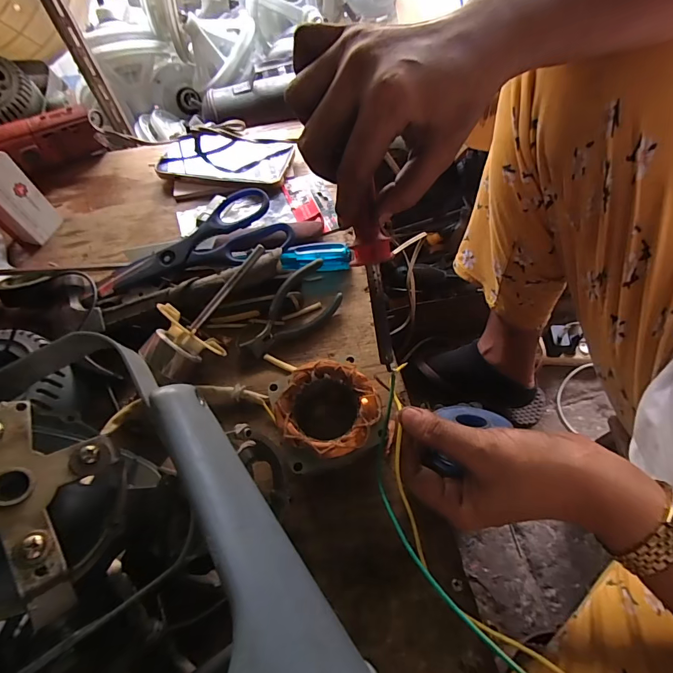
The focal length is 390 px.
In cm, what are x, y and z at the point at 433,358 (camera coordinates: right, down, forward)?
(16.0, 3.6, 64.6)

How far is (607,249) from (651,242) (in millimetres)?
31

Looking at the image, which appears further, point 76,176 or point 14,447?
point 76,176

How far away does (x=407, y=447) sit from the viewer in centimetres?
25.5

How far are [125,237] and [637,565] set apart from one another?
0.516 meters

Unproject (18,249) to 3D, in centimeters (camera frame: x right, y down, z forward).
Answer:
(-36.0, -9.9, 44.1)

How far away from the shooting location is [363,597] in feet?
0.850

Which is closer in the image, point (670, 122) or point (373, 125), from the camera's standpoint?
point (373, 125)

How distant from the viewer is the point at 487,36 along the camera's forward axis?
213mm

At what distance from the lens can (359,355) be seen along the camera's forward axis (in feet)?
1.154

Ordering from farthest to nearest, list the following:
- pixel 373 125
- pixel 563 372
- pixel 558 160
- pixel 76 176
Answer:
pixel 563 372 > pixel 76 176 > pixel 558 160 > pixel 373 125

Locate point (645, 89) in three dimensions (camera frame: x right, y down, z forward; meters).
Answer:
(0.236, -0.188, 0.297)

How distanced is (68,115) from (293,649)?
0.611 meters

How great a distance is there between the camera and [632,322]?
35.4cm

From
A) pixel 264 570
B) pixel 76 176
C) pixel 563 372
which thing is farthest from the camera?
pixel 563 372

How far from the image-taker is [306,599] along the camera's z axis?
175mm

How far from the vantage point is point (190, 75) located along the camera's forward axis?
0.703 metres

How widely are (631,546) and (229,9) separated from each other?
0.862 m

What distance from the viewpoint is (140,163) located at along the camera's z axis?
1.686ft

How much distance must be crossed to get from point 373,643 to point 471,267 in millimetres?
432

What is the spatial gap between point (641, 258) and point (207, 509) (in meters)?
0.386

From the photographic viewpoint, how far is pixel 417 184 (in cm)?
23.4

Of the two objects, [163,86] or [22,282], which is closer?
[22,282]
